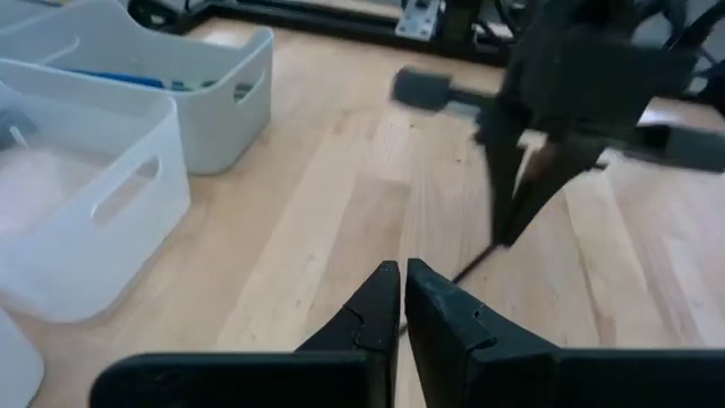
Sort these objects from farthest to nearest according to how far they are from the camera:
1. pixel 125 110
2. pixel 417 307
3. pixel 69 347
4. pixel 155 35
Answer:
pixel 155 35, pixel 125 110, pixel 69 347, pixel 417 307

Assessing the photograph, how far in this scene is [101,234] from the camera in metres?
0.20

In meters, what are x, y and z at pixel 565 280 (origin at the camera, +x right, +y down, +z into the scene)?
(0.149, 0.054, 0.272)

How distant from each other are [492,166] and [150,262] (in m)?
0.24

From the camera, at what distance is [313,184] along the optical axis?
32.3cm

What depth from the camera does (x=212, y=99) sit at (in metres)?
0.27

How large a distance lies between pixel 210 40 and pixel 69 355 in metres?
0.44

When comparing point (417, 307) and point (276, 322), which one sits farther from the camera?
point (276, 322)

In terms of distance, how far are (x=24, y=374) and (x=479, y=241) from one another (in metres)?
0.29

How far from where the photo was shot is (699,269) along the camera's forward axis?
290 millimetres

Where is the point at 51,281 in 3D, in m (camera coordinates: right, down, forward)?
(-0.163, 0.038, 0.188)

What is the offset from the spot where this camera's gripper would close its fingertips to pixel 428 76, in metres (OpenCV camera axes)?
(0.029, -0.100, 0.115)

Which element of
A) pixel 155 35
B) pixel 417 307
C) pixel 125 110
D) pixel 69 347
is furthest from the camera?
pixel 155 35

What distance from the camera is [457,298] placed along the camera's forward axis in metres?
0.08

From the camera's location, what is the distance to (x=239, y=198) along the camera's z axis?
0.994 feet

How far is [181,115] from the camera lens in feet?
0.85

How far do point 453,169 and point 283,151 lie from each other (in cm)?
16.4

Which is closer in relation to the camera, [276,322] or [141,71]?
[276,322]

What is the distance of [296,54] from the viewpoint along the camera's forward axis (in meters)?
0.50

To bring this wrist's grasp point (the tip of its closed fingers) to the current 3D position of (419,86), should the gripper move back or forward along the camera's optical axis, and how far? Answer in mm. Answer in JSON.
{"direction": "forward", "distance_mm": 113}

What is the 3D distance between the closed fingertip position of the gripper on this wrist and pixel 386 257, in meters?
0.17

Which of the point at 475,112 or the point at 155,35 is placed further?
the point at 155,35

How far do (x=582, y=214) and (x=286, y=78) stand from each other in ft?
1.17

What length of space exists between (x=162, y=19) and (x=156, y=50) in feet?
0.50

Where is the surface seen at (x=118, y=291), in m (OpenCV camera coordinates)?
(-0.157, 0.053, 0.231)

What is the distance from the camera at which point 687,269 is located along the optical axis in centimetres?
28.9

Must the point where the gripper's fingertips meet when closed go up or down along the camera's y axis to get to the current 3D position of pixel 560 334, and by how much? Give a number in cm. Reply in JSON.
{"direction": "down", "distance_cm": 6.5}
